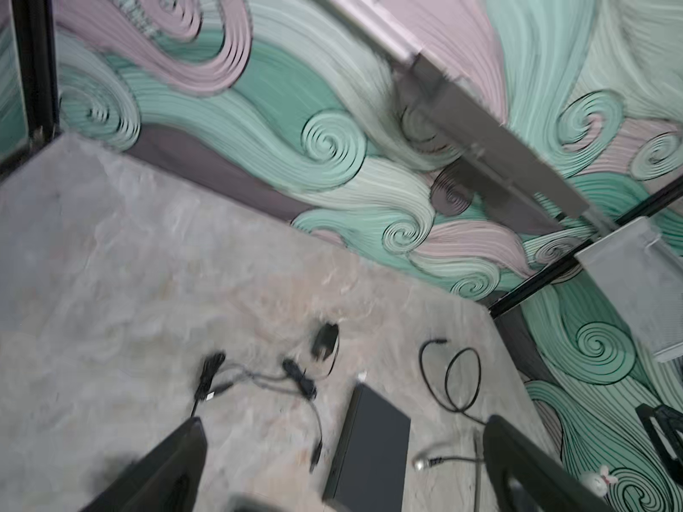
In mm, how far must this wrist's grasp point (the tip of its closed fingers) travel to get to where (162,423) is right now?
324

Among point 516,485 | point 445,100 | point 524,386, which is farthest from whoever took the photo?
point 524,386

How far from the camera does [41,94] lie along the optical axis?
0.46 meters

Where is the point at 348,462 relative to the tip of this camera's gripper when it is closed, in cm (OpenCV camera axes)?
(0.9, 20.3, 28.2)

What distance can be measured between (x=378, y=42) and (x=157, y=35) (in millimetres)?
336

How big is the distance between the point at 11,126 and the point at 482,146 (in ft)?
2.33

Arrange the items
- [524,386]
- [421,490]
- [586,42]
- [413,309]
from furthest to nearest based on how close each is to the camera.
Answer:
[524,386] → [413,309] → [586,42] → [421,490]

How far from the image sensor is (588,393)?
2.353ft

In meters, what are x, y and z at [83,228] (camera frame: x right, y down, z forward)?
(-0.361, -0.036, 0.404)

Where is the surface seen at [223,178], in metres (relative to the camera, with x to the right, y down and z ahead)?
(-0.243, -0.147, 0.596)

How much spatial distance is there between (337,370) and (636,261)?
0.73 meters

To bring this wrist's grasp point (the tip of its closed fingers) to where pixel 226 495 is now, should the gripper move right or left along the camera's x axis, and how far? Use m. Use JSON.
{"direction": "left", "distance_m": 0.126}

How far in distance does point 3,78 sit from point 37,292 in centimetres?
29.5

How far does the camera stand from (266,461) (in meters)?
0.35

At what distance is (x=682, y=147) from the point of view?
0.63 metres

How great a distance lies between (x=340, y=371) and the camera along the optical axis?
48.7 centimetres

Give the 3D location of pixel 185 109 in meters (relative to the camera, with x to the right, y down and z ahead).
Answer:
(-0.277, -0.241, 0.515)

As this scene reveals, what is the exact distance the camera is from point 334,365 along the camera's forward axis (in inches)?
19.22

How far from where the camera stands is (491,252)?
82.3 centimetres

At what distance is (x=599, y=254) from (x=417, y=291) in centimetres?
45.4

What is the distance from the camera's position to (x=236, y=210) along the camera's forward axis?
23.34 inches

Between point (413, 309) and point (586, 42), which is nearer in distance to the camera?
point (586, 42)

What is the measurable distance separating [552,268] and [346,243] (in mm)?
646

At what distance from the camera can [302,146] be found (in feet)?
1.90

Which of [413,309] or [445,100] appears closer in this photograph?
[445,100]

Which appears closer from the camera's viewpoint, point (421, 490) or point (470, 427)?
point (421, 490)

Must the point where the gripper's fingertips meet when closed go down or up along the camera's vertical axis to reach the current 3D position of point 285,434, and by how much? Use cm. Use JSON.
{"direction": "down", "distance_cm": 17.0}
